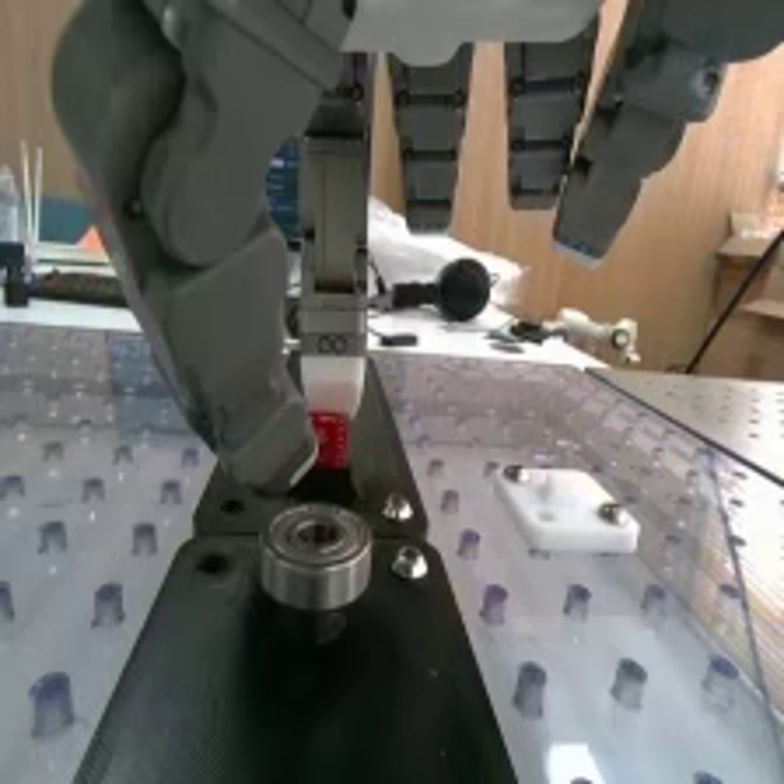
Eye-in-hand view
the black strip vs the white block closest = black strip
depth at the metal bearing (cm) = 9.4
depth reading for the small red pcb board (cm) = 15.2
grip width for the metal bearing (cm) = 2.2
